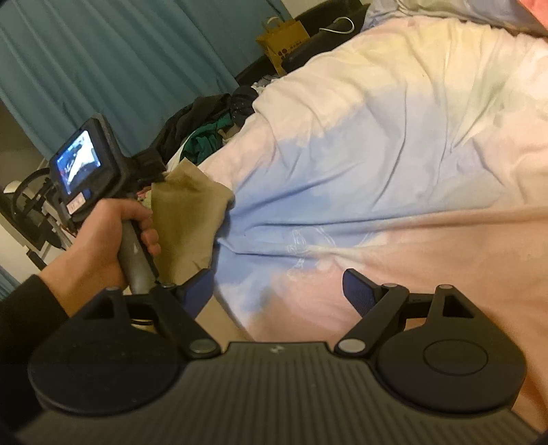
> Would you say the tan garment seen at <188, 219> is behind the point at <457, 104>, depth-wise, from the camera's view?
Yes.
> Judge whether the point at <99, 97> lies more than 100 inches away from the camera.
No.
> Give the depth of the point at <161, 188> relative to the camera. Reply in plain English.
Looks like 11.3 inches.
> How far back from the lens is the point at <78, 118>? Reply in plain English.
The point at <78, 118> sits about 39.3 inches away.
